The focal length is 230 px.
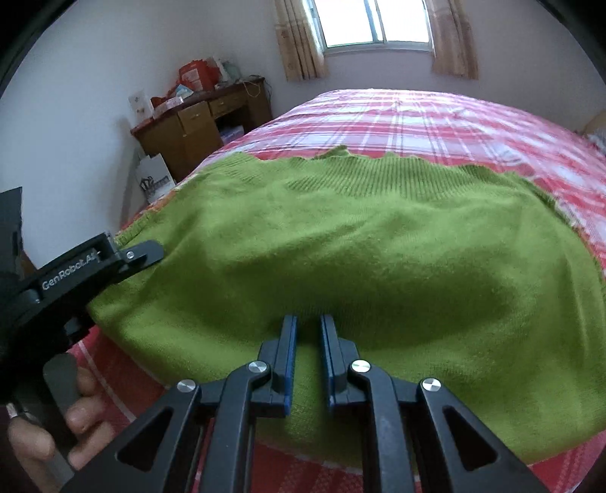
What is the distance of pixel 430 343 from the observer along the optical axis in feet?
0.300

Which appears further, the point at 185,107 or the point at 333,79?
the point at 333,79

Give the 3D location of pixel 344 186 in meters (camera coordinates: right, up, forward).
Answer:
(0.036, 0.069, 0.201)

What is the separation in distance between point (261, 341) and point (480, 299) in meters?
0.114

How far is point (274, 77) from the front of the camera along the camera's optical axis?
1.615m

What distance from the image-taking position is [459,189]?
166 millimetres

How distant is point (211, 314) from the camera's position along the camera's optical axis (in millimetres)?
132

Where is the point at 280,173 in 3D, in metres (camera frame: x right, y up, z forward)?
(-0.027, 0.099, 0.244)

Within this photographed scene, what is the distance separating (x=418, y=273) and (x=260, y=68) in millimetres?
2356

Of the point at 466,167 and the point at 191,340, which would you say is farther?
the point at 466,167

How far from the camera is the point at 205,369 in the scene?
10.4 centimetres

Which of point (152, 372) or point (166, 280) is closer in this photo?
point (152, 372)

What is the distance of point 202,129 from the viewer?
1263 millimetres

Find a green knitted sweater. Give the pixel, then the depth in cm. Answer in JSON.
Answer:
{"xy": [371, 247], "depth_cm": 12.3}

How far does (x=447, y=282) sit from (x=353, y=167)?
168 mm

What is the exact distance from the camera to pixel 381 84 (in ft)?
4.618

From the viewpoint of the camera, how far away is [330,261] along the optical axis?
12.3 centimetres

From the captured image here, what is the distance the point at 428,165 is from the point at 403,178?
0.041 metres
